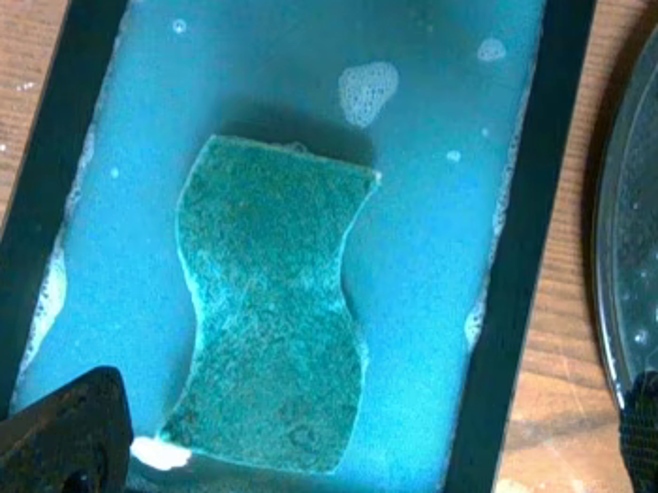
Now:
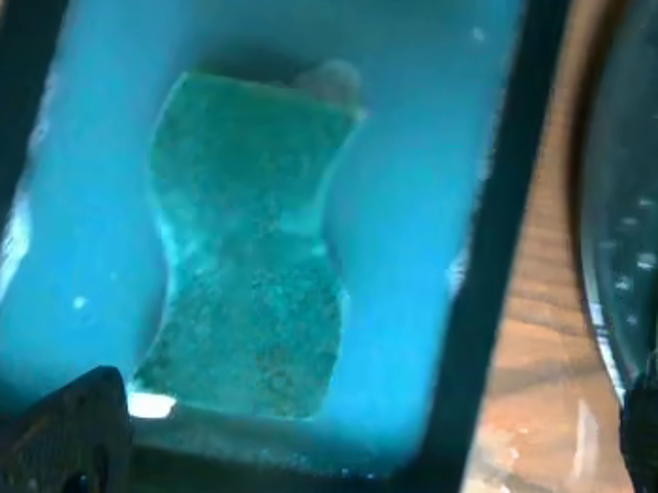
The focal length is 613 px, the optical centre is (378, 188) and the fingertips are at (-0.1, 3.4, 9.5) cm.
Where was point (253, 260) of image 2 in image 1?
[276, 316]
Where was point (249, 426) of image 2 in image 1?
[271, 479]
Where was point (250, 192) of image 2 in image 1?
[273, 250]
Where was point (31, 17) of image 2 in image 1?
[74, 86]
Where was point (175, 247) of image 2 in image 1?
[202, 303]
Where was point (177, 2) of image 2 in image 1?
[206, 71]
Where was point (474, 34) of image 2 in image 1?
[484, 97]
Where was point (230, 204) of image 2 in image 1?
[254, 261]
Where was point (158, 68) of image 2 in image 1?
[188, 134]
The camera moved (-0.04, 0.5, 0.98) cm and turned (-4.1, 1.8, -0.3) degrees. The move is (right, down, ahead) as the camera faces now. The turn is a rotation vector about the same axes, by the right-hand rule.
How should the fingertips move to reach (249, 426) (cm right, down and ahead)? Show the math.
In image 1: (271, 479)
Lens distortion: small
With the camera's turn undone = (271, 479) rotated by (4.1, -1.8, 0.3) degrees = (253, 428)
Parallax in x = 253 − 249 = 4 px, too small to triangulate
Depth ≈ 23.9 cm
Right of the camera = (x − centre x) × depth / focal length = (249 − 378) × 23.9 / 613 = -5.0 cm
Down from the camera = (y − centre y) × depth / focal length = (426 − 188) × 23.9 / 613 = 9.3 cm
Offset = (right, down, depth) − fingertips = (-5.0, 9.3, 23.9) − (-0.1, 3.4, 9.5) = (-4.9, 5.9, 14.4) cm
Between the fingers? no
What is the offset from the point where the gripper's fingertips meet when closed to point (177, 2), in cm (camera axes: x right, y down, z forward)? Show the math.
In image 1: (206, 71)
Lens distortion: small
With the camera's turn undone = (206, 71) rotated by (4.1, -1.8, 0.3) degrees = (183, 22)
Parallax in y = 22 − 2 = 20 px
Pixels from centre = 22 − 188 = -166 px
Depth = (focal length × move down − pixels from centre × move ahead) / parallax = (613 × 0.5 − (-166) × 0.98) / 20 = (306.5 − (-162.68)) / 20 = 469.18 / 20 = 23.5 cm
Right of the camera = (x − centre x) × depth / focal length = (177 − 378) × 23.5 / 613 = -7.7 cm
Down from the camera = (y − centre y) × depth / focal length = (2 − 188) × 23.5 / 613 = -7.1 cm
Offset = (right, down, depth) − fingertips = (-7.7, -7.1, 23.5) − (-0.1, 3.4, 9.5) = (-7.6, -10.5, 14.0) cm
Between the fingers? no
